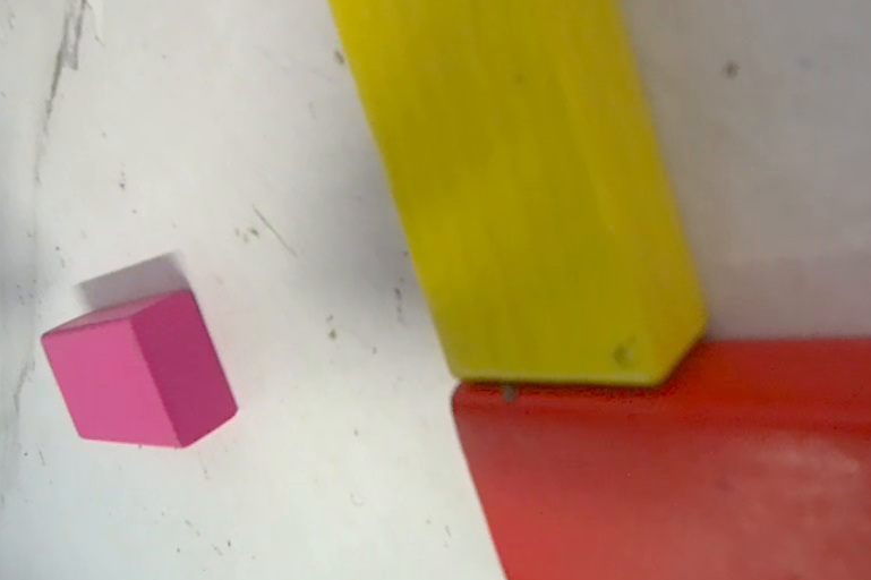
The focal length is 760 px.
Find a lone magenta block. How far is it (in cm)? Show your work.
Pixel: (142, 370)
Edges: (112, 306), (168, 447)
Span in the image = sqrt((168 - 112)**2 + (447 - 306)**2) = 152 px
Real span ~ 3.0 cm
Distance = focal length * real span / span in the image = 760 * 3.0 / 152 = 15.0 cm
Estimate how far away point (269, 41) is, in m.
0.122
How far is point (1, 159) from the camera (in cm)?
22.1
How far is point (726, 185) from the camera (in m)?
0.080
